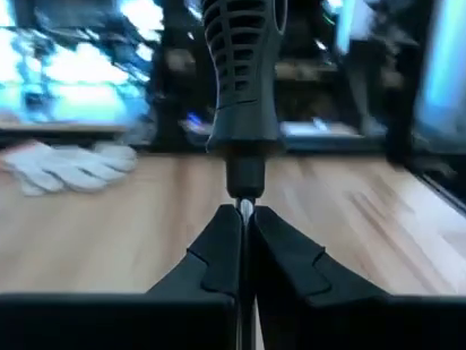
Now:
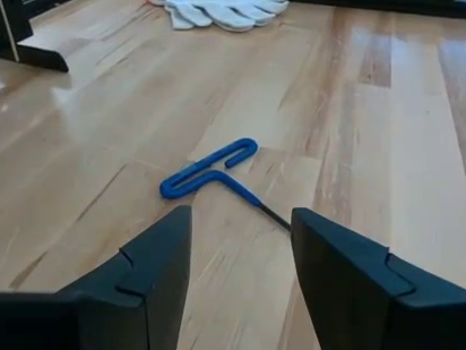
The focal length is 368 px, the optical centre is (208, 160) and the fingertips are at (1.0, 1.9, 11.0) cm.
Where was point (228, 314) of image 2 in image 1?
out of view
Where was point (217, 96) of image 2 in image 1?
[71, 268]
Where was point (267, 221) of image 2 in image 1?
out of view
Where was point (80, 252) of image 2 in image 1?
out of view
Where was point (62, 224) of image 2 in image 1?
out of view
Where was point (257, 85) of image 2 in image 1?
[110, 250]
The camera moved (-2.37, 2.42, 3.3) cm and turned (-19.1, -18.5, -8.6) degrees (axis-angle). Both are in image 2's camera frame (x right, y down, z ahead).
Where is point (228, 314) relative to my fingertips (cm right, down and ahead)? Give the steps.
Match in image 1: out of view, so can't triangulate
Estimated depth ≈ 16.9 cm
Right of the camera = (x - centre x) · depth / focal length = (228 - 208) · 16.9 / 368 = 0.9 cm
Down from the camera = (y - centre y) · depth / focal length = (314 - 160) · 16.9 / 368 = 7.1 cm
From the fingertips = (right, down, depth) - fingertips = (0.9, 7.1, 16.9) - (1.0, 1.9, 11.0) = (-0.1, 5.2, 5.9) cm
Between the fingers? no
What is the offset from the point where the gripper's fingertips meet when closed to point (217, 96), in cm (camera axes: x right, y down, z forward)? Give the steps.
Match in image 1: (71, 268)
Lens distortion: small
Corrected for the turn = (71, 268) rotated by (19.1, 18.5, 8.6) degrees = (194, 128)
Parallax in y = 128 - 96 = 32 px
Pixels from centre = 128 - 160 = -32 px
Depth = (focal length · move down - pixels from centre · move ahead) / parallax = (368 · 2.42 - (-32) · 3.3) / 32 = (890.56 - (-105.6)) / 32 = 996.16 / 32 = 31.1 cm
Right of the camera = (x - centre x) · depth / focal length = (217 - 208) · 31.1 / 368 = 0.8 cm
Down from the camera = (y - centre y) · depth / focal length = (96 - 160) · 31.1 / 368 = -5.4 cm
From the fingertips = (right, down, depth) - fingertips = (0.8, -5.4, 31.1) - (1.0, 1.9, 11.0) = (-0.2, -7.3, 20.1) cm
Between the fingers? no
